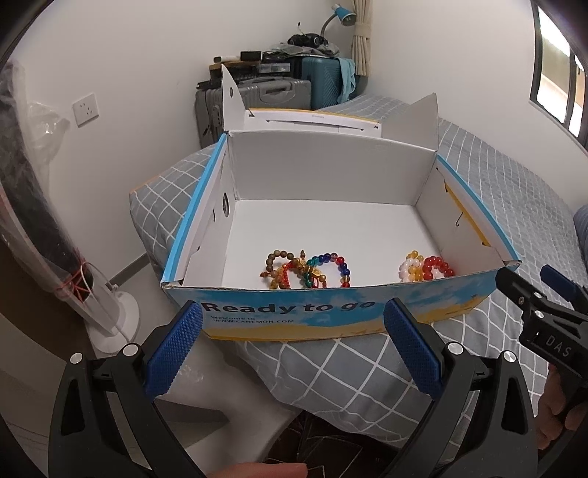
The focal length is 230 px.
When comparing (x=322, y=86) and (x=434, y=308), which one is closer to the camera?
(x=434, y=308)

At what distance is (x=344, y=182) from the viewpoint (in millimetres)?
339

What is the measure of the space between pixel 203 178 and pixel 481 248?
33.2cm

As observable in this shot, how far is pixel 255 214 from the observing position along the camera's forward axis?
0.33 meters

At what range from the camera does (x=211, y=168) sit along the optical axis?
211 mm

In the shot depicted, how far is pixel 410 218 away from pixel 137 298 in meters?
1.04

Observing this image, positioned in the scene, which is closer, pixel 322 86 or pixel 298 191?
pixel 298 191

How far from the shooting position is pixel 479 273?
14.0cm

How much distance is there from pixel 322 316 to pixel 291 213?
20.3cm

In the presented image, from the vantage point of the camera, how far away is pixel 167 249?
32.5cm

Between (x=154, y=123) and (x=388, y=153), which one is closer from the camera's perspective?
(x=388, y=153)

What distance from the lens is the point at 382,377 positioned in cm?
19.0

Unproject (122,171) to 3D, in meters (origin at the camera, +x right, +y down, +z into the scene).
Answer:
(-0.639, -0.264, 0.643)

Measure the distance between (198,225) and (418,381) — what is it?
18.3cm

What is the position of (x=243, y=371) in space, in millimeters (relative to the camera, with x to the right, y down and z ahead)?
(-167, 448, 672)

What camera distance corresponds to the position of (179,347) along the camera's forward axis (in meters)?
0.08

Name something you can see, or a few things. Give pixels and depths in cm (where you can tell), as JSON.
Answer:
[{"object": "white stool", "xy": [228, 396], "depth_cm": 60.3}, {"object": "open cardboard box", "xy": [294, 313], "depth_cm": 15.4}, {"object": "wrapped standing fan", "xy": [74, 265]}, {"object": "box lid", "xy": [312, 120], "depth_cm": 47.7}]

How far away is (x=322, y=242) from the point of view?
1.000 feet
